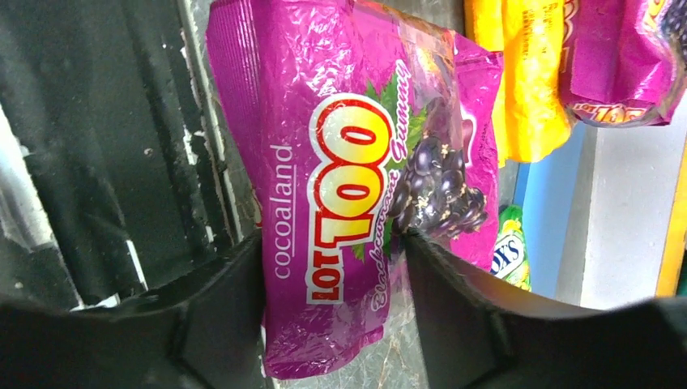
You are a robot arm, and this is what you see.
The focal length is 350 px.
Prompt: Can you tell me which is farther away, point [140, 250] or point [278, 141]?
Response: Point [140, 250]

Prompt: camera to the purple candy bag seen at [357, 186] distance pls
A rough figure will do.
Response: 0.11 m

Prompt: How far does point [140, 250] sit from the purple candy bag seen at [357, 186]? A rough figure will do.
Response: 0.09 m

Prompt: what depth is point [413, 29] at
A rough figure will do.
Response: 0.13 m

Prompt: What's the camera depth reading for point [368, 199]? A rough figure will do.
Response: 0.11 m

